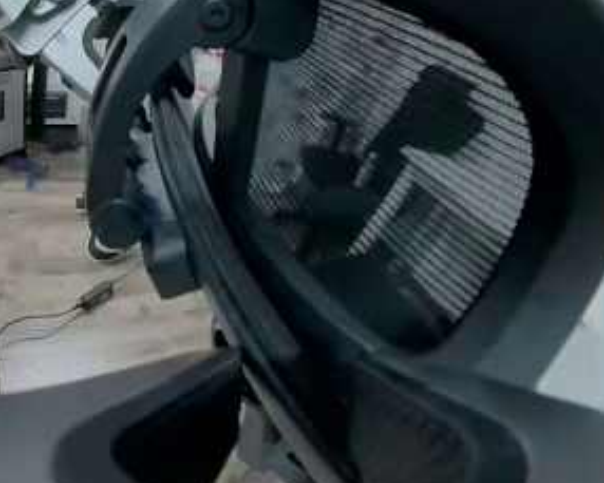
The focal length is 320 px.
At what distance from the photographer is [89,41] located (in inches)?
6.71

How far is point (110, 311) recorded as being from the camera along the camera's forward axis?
0.993 meters

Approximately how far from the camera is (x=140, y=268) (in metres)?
1.161

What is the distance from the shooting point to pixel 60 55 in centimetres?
16.2

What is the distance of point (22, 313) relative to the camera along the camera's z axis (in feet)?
2.698

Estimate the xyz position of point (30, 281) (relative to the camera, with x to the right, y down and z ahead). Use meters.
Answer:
(-0.924, 0.170, 0.897)

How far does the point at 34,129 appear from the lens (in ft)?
4.277

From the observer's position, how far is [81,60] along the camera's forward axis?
171 mm

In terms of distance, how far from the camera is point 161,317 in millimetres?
1073

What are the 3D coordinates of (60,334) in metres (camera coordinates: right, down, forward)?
(-0.753, 0.318, 0.855)

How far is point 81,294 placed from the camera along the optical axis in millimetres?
971
